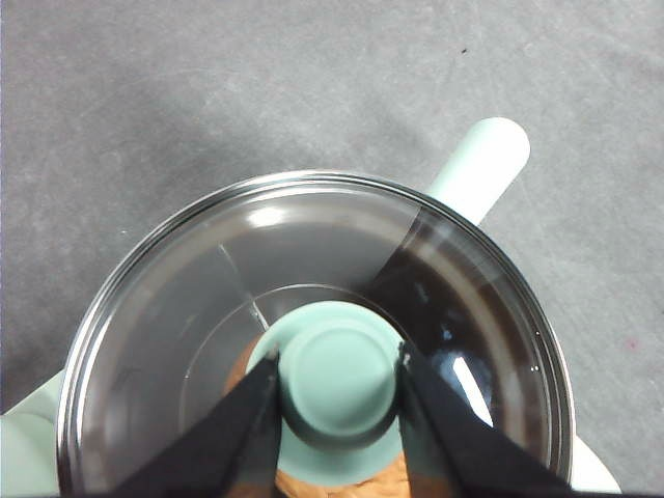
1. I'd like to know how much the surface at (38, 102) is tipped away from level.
0°
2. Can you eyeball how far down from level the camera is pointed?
70°
